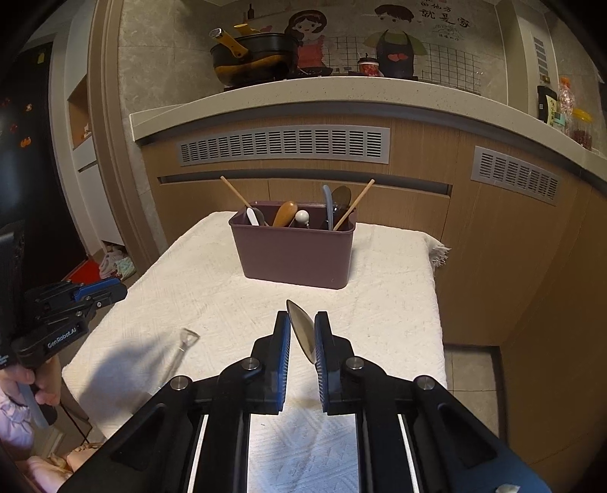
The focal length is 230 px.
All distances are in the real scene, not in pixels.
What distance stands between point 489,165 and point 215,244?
0.636m

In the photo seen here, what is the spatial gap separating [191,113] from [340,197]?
0.471 metres

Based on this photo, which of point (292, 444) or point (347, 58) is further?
point (347, 58)

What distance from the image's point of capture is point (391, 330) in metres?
0.288

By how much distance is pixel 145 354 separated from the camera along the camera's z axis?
26.1cm

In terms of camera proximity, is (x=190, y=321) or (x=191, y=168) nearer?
(x=190, y=321)

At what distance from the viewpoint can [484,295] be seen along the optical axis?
522mm

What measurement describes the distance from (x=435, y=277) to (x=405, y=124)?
391mm

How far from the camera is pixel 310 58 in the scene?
75.0cm

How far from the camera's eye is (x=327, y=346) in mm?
87

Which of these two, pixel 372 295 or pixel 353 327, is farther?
pixel 372 295

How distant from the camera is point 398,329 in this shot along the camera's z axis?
0.288 metres

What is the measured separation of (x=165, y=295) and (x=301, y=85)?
483 mm

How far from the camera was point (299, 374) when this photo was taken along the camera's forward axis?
24.7 centimetres

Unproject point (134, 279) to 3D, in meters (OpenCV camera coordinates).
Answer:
(-1.056, 0.138, 1.186)

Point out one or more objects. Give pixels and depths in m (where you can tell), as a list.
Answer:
- small shovel-shaped utensil (178, 350): 0.272 m
- maroon utensil bin (294, 250): 0.336 m
- metal spoon (301, 330)

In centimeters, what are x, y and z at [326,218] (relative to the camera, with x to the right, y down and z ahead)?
(3.9, -6.3, 37.3)

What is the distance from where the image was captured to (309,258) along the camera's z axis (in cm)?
33.9
